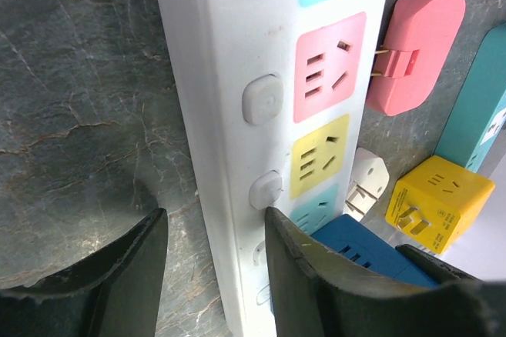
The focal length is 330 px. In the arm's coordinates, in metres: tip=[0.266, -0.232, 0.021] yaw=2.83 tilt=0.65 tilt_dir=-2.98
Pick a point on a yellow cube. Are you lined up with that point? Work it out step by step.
Yellow cube: at (440, 194)
Going straight down, the gripper lands at: (214, 215)
Error right in the picture ≈ 0.230 m
Error up in the picture ≈ -0.080 m, ignoring height (the point only appears above the landing spot because of the viewpoint)
Picture right, in the arm's axes = (cos(yaw), sin(yaw)) = (cos(2.83), sin(2.83)) = (-0.952, 0.307)
Picture up, in the arm's axes = (-sin(yaw), cos(yaw)) = (-0.307, -0.952)
Move = error right * picture right + error up * picture up = 0.230 * (-0.952, 0.307) + (-0.080) * (-0.307, -0.952) = (-0.194, 0.147) m
New position = tip + move = (0.266, -0.232) + (-0.194, 0.147) = (0.072, -0.085) m
Distance to move = sqrt((-0.194)^2 + 0.147^2) = 0.243 m
Lined up (within 0.02 m)? 0.243 >= 0.02, so no
